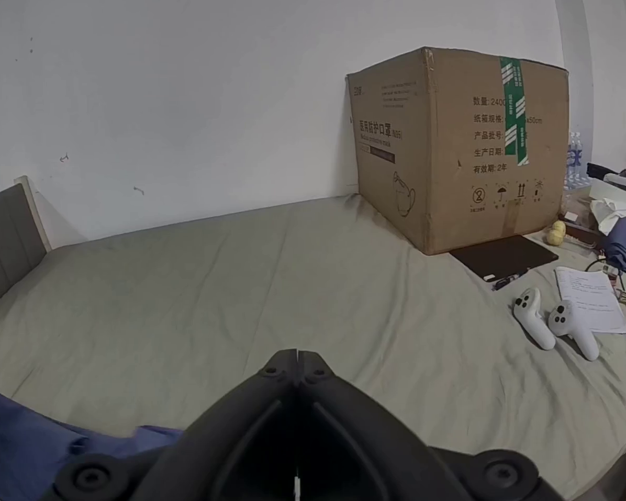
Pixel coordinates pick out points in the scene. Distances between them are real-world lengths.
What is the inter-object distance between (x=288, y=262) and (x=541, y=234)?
2.487 feet

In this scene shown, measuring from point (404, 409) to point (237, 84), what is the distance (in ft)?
3.692

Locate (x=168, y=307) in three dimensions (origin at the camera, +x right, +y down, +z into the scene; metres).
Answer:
(-0.325, 0.133, 0.617)

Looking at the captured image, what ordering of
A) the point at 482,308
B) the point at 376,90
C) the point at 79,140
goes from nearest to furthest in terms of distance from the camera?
1. the point at 482,308
2. the point at 376,90
3. the point at 79,140

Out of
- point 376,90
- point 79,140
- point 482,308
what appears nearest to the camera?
point 482,308

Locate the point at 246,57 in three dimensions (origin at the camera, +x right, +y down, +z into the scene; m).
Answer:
(-0.241, -0.721, 0.945)

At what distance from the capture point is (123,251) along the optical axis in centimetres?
93.6

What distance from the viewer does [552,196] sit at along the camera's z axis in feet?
2.365

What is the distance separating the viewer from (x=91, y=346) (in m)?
0.492

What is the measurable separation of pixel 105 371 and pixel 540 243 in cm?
107.9

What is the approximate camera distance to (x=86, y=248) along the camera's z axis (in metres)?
1.020

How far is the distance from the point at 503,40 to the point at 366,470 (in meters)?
1.730

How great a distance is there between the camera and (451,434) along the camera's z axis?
0.313 metres

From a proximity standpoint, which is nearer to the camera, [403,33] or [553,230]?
[553,230]

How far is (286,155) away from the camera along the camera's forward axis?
1.143 m

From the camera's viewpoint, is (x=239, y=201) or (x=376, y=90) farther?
(x=239, y=201)

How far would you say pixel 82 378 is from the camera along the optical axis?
0.411 m

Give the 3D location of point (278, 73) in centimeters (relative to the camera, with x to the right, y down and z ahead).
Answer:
(-12.3, -67.1, 99.3)

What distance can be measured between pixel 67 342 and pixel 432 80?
0.988 metres

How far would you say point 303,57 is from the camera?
98.1 centimetres

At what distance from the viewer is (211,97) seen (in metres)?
0.989

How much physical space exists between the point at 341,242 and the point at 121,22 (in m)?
1.193

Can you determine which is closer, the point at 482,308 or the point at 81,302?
the point at 482,308
